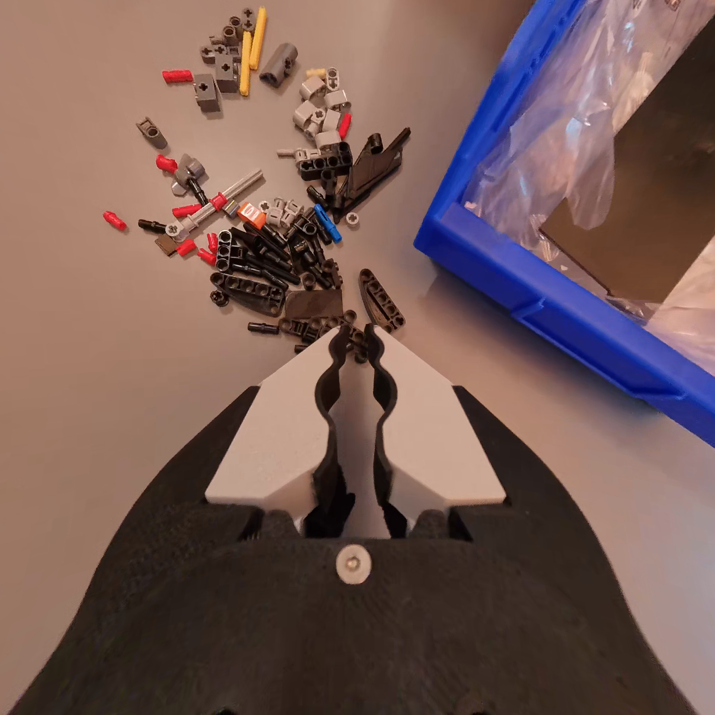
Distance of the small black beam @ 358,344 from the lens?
Around 168 millimeters
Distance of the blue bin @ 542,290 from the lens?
Around 131 millimeters
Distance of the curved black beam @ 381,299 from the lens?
Around 173 millimeters
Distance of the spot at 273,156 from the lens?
Around 179 millimeters
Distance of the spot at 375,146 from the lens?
Around 178 millimeters
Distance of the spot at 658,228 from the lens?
Around 158 millimeters
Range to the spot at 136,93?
Around 174 millimeters
